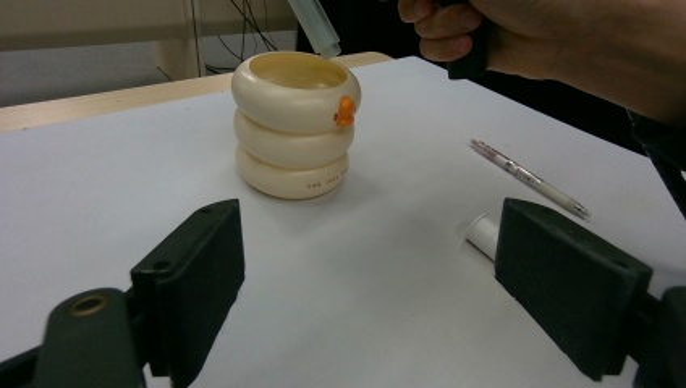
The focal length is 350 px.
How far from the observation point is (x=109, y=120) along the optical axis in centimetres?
36.0

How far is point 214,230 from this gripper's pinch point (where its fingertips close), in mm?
52

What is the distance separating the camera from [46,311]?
0.655 ft

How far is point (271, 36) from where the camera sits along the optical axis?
77.90 inches

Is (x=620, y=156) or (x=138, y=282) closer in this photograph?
(x=138, y=282)

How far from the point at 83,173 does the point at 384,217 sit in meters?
0.258

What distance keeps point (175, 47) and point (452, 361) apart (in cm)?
203.4

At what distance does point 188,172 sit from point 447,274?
0.780ft

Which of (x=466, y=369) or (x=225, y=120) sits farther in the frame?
(x=225, y=120)

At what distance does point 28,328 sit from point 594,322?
258 mm

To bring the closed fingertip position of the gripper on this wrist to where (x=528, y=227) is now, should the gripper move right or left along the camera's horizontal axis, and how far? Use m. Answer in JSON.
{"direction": "right", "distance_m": 0.036}

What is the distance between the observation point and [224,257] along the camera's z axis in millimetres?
82

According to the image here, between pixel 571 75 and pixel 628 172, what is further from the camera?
pixel 628 172

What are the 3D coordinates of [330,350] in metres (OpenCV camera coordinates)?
(-0.007, 0.092, 0.208)

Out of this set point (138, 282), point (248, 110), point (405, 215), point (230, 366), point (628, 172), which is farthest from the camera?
point (628, 172)

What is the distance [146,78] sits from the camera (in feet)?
6.484

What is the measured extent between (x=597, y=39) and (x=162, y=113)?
389 millimetres

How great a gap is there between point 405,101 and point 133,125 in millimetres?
346

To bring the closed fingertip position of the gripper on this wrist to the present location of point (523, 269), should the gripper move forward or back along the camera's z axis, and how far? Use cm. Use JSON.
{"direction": "back", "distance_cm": 2.6}

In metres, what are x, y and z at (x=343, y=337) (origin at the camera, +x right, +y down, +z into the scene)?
(0.000, 0.087, 0.215)

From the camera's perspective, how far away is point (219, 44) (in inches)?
83.77

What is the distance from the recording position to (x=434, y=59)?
0.226 metres

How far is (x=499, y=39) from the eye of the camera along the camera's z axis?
0.207 meters

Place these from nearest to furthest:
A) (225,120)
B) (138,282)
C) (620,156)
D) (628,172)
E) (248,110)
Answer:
1. (138,282)
2. (248,110)
3. (225,120)
4. (628,172)
5. (620,156)

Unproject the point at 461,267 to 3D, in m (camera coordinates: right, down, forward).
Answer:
(0.093, 0.057, 0.274)

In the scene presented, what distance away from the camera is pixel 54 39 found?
1.286 m

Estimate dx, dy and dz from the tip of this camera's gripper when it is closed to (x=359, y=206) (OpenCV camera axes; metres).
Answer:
(0.005, 0.003, 0.200)
